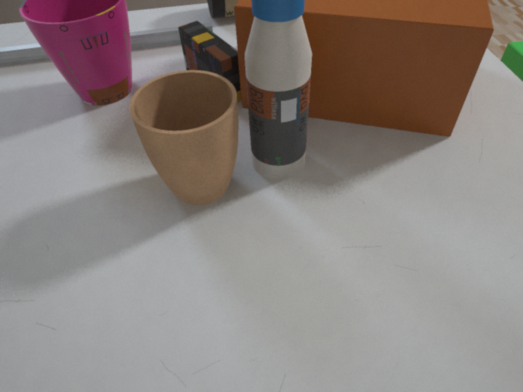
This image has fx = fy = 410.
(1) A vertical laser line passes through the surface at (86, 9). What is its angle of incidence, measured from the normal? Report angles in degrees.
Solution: 81 degrees.
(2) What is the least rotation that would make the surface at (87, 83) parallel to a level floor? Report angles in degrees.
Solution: 77 degrees.
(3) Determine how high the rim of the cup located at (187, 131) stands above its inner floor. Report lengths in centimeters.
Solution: 7.5 centimetres.
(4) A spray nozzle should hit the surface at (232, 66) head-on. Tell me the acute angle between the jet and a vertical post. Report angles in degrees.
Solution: 90 degrees.
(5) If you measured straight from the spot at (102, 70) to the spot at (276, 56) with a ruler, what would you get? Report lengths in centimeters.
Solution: 18.4 centimetres.
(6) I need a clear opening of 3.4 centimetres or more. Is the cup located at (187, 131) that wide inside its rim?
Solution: Yep.
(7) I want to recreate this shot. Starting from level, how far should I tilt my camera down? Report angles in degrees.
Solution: 49 degrees.
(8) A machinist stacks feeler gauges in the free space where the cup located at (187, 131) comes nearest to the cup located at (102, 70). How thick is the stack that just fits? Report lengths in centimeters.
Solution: 9.3 centimetres.
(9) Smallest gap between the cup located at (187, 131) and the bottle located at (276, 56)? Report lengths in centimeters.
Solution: 1.0 centimetres.
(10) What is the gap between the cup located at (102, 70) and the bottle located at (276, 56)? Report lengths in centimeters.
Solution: 13.3 centimetres.
